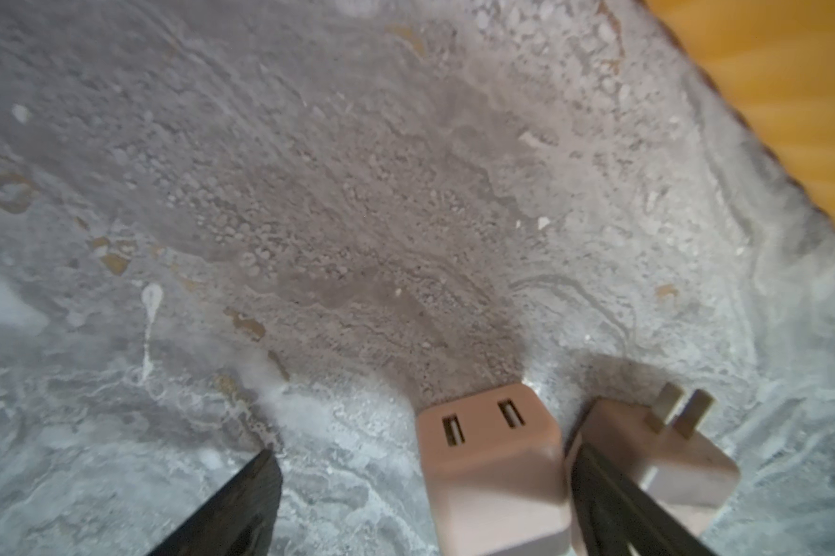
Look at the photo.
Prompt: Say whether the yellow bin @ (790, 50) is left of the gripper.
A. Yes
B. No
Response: B

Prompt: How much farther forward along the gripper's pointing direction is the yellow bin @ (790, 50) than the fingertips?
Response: 0.7 centimetres

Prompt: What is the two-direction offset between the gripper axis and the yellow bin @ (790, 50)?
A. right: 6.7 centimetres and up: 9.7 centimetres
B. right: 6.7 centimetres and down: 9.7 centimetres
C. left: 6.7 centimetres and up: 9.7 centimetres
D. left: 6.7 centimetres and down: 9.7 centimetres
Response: A

